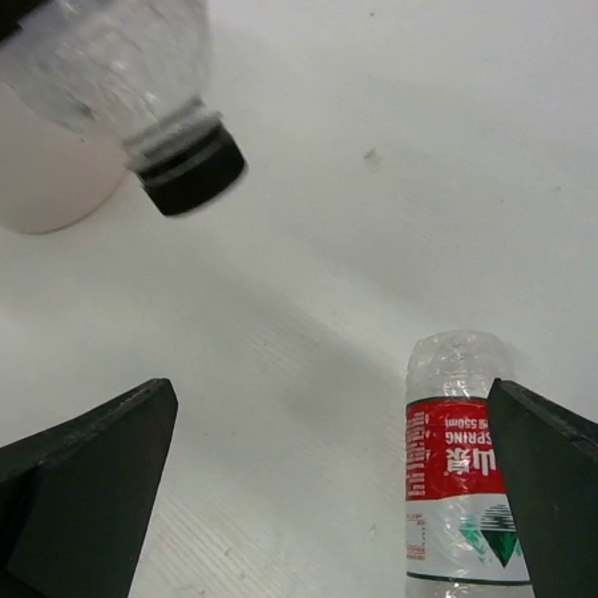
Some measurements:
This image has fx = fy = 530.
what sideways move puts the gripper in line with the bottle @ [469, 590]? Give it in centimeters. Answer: I'd say 6.6 centimeters to the right.
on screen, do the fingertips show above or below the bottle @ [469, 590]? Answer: In the shot, the fingertips are above the bottle @ [469, 590].
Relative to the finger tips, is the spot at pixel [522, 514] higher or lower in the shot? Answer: In the shot, the spot at pixel [522, 514] appears lower than the finger tips.
